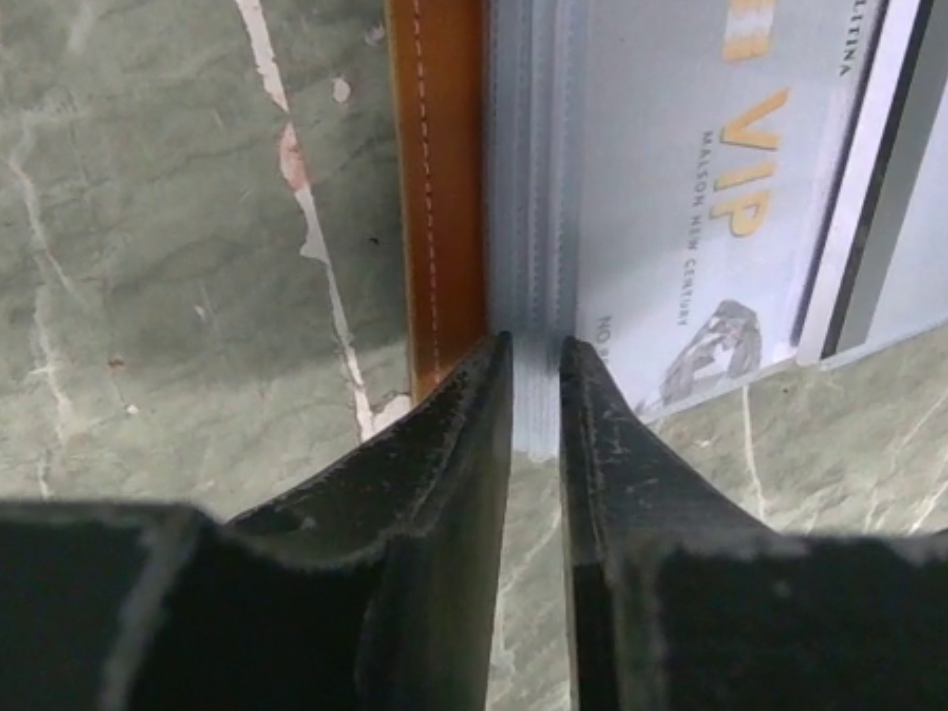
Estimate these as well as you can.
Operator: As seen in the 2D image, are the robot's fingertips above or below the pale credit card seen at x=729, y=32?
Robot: Below.
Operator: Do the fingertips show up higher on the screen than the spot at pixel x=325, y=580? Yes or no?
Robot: Yes.
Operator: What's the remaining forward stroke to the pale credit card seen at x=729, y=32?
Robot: Approx. 2.6 cm.
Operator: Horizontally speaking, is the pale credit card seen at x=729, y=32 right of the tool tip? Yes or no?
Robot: yes
